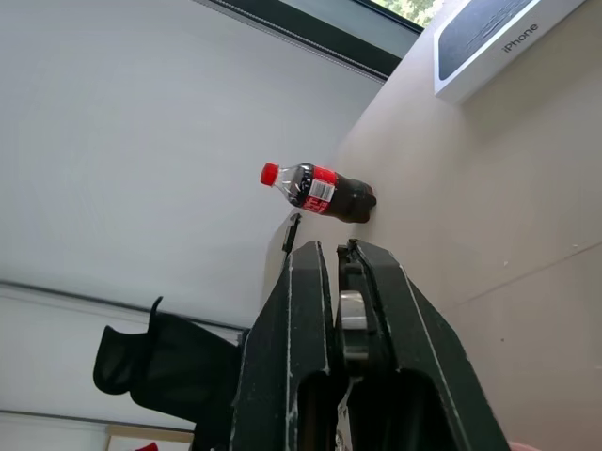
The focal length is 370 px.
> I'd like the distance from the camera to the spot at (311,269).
About 0.077 metres
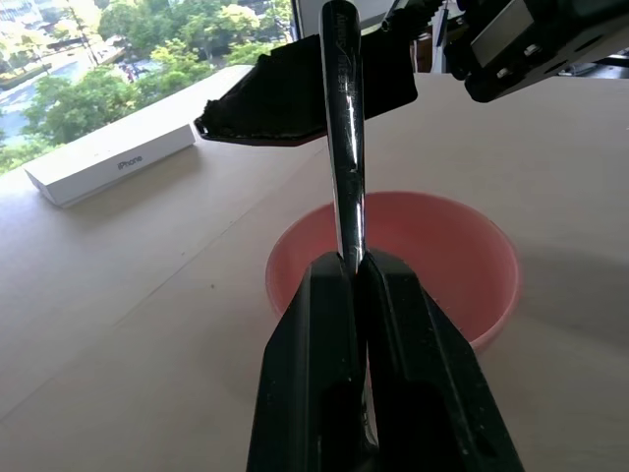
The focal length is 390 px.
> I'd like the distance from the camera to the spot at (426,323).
About 0.067 metres
